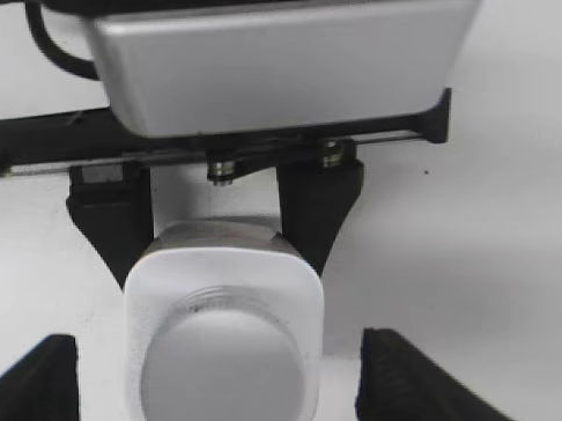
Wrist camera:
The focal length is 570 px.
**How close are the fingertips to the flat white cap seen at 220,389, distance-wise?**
0.8 cm

